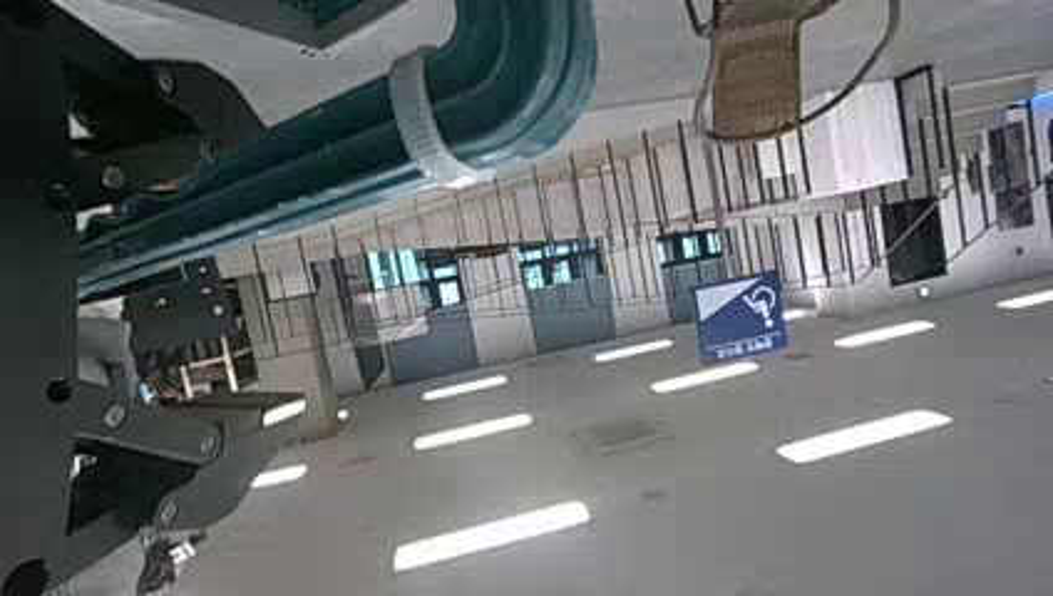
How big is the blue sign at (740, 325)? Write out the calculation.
True size ≈ 55.8 cm
Opposite edges: (732, 279), (747, 357)
Apparent size = √((747 − 732)² + (357 − 279)²) = 79 px
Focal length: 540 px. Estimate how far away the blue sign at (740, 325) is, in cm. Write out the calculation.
Depth = focal length × true size ÷ apparent size = 540 × 55.8 ÷ 79 = 381.4 cm
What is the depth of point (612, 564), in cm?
293.0
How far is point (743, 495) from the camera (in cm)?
330.9
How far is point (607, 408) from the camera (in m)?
5.486
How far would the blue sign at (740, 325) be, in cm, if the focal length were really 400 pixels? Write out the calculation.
Depth = focal length × true size ÷ apparent size = 400 × 55.8 ÷ 79 = 282.5 cm
